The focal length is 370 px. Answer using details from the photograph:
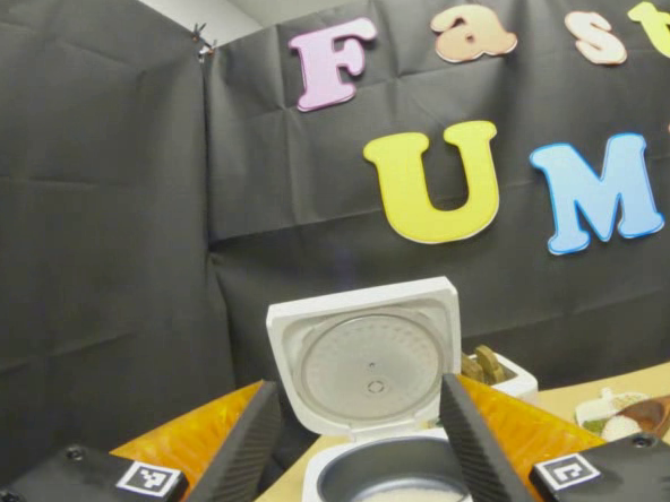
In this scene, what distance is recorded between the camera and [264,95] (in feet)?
3.557

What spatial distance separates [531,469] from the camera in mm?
71

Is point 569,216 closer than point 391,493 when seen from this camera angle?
No

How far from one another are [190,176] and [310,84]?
0.511 meters

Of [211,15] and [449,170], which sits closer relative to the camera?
[449,170]

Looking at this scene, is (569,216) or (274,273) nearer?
(569,216)

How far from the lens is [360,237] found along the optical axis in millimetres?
977

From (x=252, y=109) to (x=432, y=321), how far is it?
3.240 ft

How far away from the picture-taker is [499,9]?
82.2 cm

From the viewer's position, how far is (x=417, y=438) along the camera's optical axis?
0.476 m

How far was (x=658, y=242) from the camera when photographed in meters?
0.700

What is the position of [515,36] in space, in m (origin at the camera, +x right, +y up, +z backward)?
(0.546, 0.733, -0.813)

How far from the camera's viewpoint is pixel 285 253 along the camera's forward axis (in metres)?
1.038

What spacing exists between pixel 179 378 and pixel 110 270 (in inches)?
14.83

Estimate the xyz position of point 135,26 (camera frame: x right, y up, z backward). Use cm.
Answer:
(-66.7, 80.1, -81.7)

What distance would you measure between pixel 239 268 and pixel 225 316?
0.629 ft

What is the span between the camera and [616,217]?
0.759m
